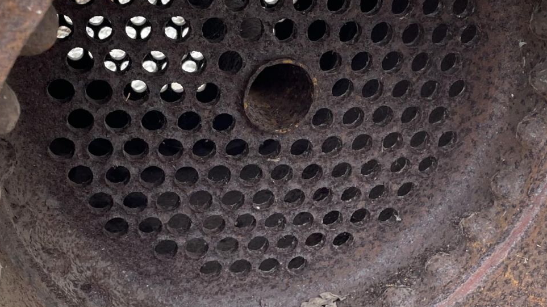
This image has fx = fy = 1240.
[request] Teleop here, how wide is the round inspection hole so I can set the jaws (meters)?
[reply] About 0.07 metres.
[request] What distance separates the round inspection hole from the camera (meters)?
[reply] Approximately 1.21 metres.
